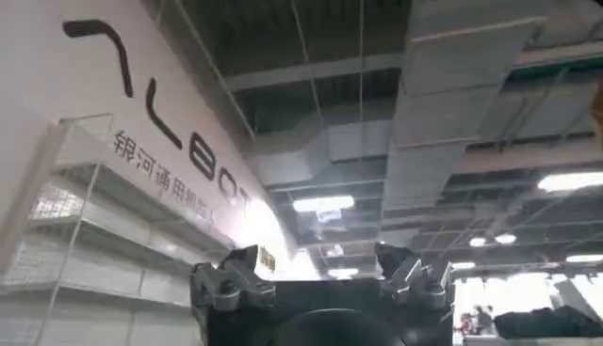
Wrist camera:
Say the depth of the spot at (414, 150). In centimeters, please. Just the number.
478.6

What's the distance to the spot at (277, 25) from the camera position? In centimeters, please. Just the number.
432.3

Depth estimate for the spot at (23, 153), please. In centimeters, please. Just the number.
171.6

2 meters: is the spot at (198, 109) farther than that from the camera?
yes

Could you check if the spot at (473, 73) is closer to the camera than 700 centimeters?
yes

